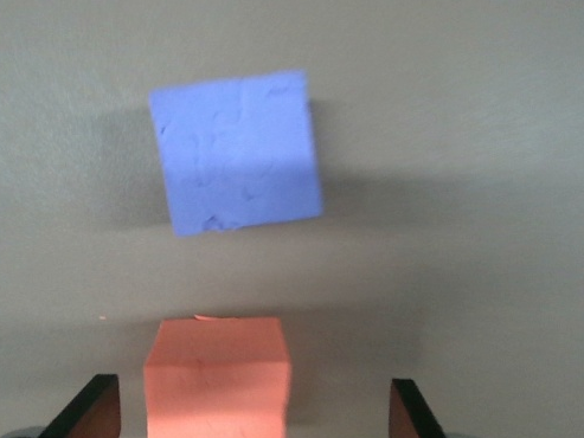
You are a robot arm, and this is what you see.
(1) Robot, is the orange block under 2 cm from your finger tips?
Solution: Nope.
